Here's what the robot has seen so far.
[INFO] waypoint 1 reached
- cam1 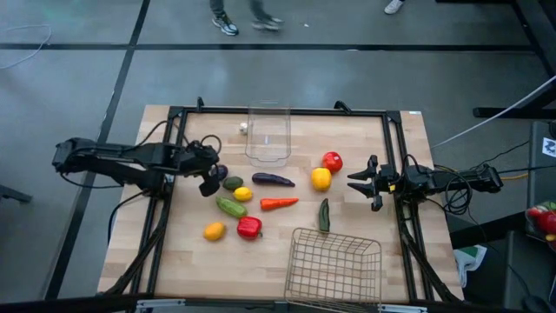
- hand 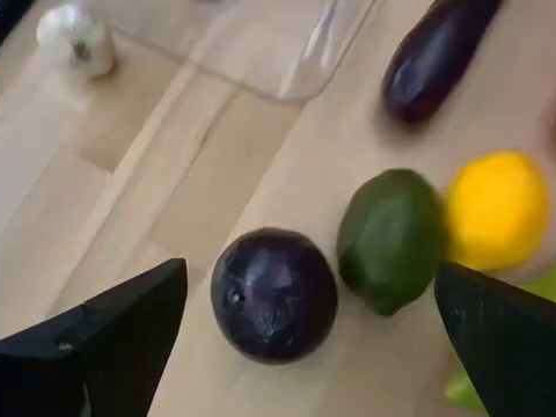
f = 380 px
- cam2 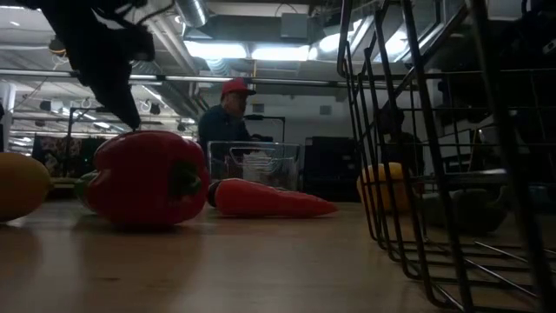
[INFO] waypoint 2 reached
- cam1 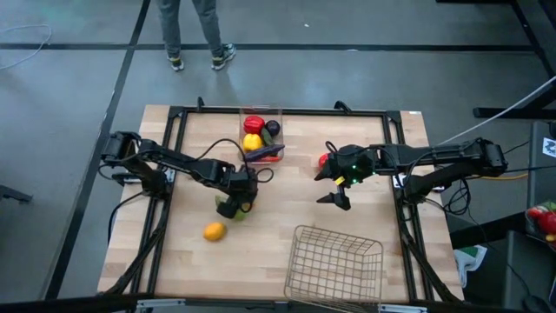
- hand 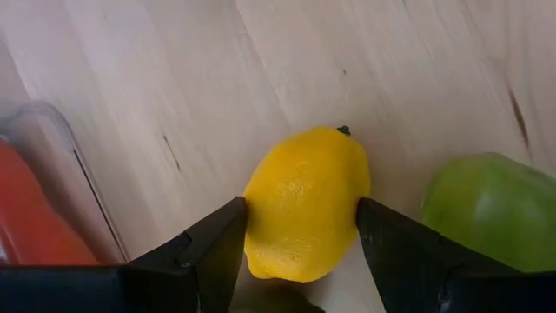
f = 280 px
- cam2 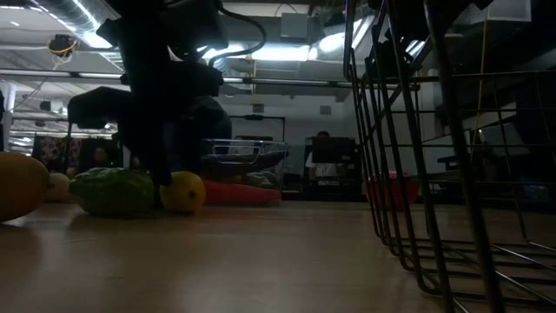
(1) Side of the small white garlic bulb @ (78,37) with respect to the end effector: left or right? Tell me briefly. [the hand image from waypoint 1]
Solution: Left, judging by the image.
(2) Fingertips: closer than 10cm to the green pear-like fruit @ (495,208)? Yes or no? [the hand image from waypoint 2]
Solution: yes
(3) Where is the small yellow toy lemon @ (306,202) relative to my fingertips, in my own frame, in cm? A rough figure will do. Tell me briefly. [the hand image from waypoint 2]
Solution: About 0cm left, 1cm up and 1cm back.
